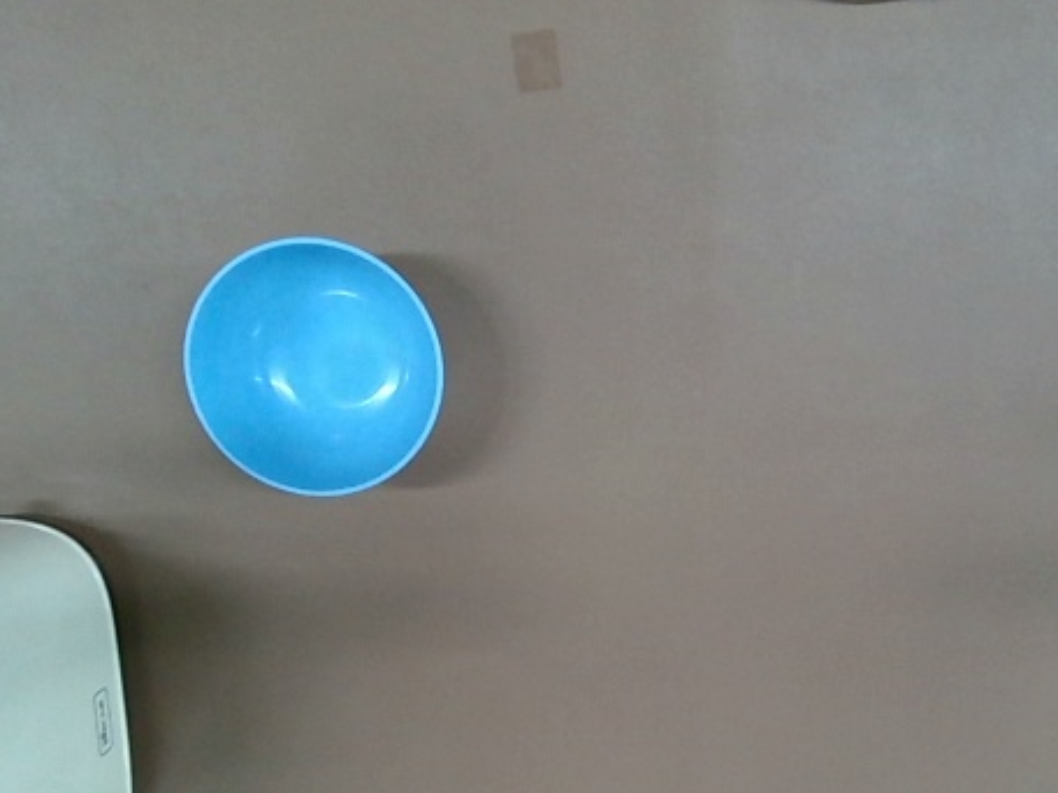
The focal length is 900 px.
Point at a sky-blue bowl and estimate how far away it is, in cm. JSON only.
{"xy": [312, 358], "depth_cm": 50.9}
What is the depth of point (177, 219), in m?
0.504
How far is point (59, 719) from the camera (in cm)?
49.0
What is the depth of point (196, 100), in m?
0.489
